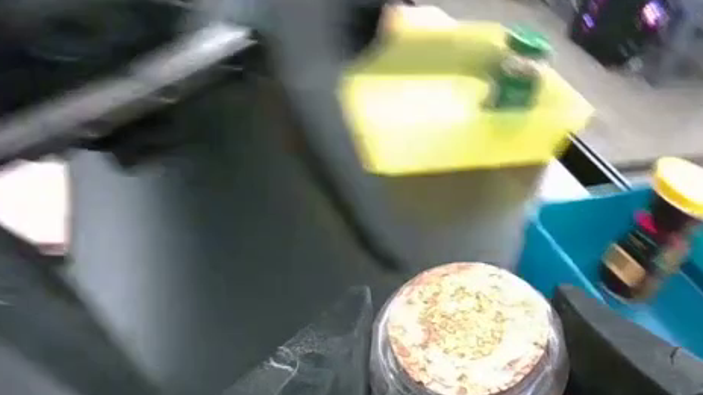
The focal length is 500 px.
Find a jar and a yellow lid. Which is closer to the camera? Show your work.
Jar: pixel (468, 360), depth ≈ 8.2 cm
Yellow lid: pixel (688, 185), depth ≈ 33.5 cm
Comparison: 8.2 < 33.5
Closer: jar
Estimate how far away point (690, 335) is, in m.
0.386
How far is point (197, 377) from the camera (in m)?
0.272
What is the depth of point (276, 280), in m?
0.333
